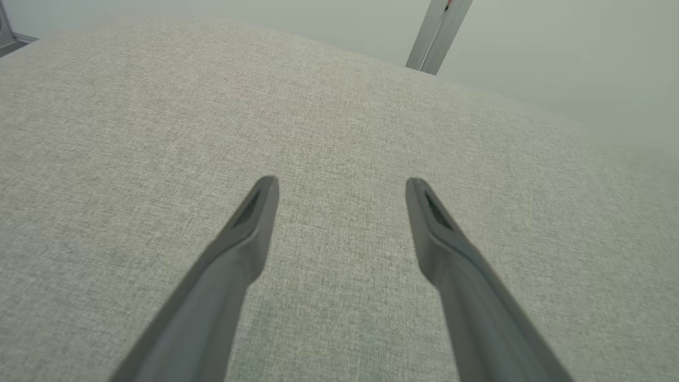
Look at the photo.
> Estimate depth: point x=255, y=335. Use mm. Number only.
141
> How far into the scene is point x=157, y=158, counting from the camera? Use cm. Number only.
18.8
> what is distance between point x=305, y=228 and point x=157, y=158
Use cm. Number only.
10.1
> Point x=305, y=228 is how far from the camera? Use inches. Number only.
7.1
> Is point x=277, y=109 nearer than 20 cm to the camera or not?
No
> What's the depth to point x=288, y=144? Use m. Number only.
0.221
